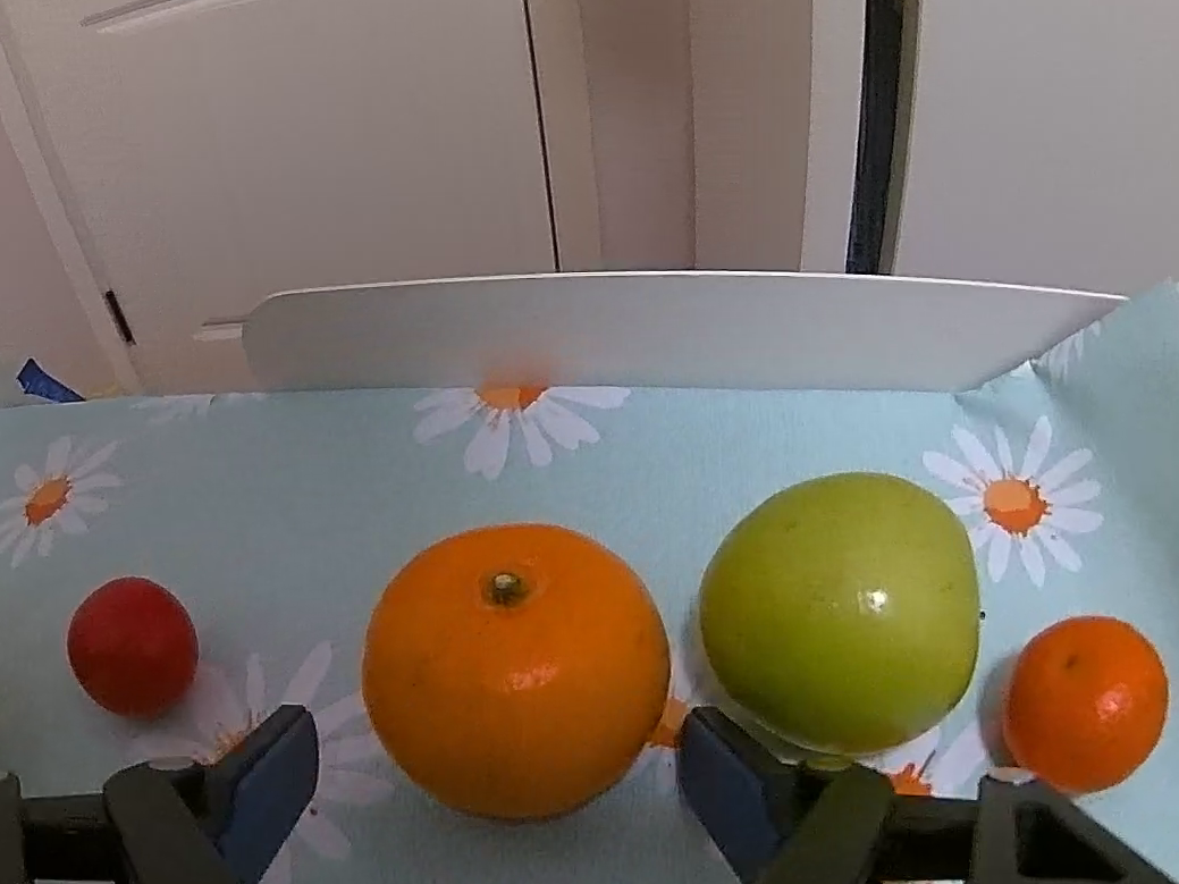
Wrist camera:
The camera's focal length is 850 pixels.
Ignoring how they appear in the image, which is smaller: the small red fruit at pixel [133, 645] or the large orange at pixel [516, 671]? The small red fruit.
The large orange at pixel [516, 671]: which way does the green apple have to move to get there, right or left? Left.
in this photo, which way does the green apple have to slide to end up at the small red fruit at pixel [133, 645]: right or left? Left.
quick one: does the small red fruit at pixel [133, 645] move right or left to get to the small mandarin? Right.
